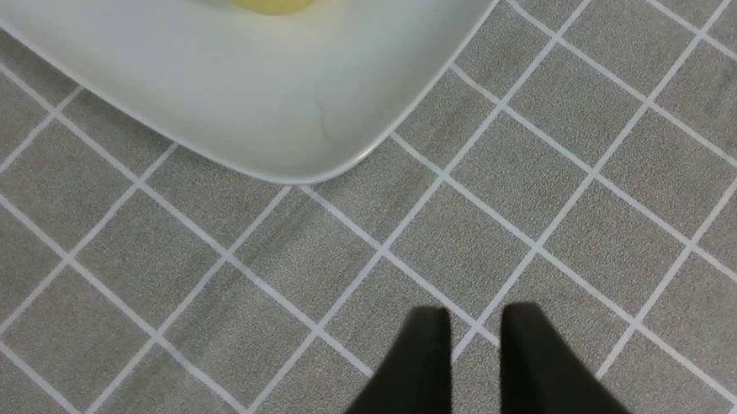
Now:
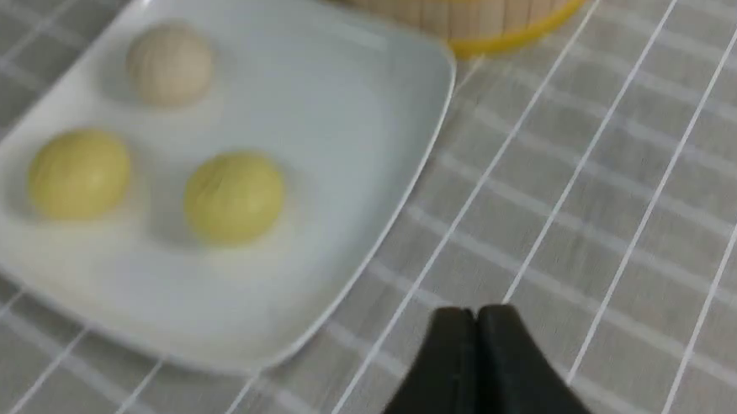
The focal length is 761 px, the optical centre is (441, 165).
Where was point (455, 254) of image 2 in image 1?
[560, 69]
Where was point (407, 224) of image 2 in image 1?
[502, 19]
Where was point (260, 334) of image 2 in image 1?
[302, 136]
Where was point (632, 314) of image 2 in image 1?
out of view
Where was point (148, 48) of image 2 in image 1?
out of view
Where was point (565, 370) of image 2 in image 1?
[682, 243]
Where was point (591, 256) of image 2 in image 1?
out of view
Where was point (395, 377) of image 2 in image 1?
[466, 217]
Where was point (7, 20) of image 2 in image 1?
out of view
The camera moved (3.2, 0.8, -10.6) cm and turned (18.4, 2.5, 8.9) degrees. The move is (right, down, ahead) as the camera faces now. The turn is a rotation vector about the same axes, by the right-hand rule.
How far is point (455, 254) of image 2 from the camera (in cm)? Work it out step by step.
Match in image 1: (560, 69)
Lens distortion: small
Without the rotation = (560, 69) rotated by (-18.4, -2.5, -8.9) degrees = (530, 300)
Parallax in x = 530 - 455 = 75 px
Pixels from centre = 530 - 441 = 89 px
Depth = (focal length * move right - pixels from centre * move ahead) / parallax = (761 * 3.2 - 89 * (-10.6)) / 75 = (2435.2 - (-943.4)) / 75 = 3378.6 / 75 = 45.0 cm
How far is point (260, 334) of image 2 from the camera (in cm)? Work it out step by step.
Match in image 1: (302, 136)
Lens distortion: small
Without the rotation = (302, 136) rotated by (-18.4, -2.5, -8.9) degrees = (277, 413)
Parallax in y = 413 - 334 = 79 px
Pixels from centre = 413 - 165 = 248 px
Depth = (focal length * move down - pixels from centre * move ahead) / parallax = (761 * 0.8 - 248 * (-10.6)) / 79 = (608.8 - (-2628.8)) / 79 = 3237.6 / 79 = 41.0 cm
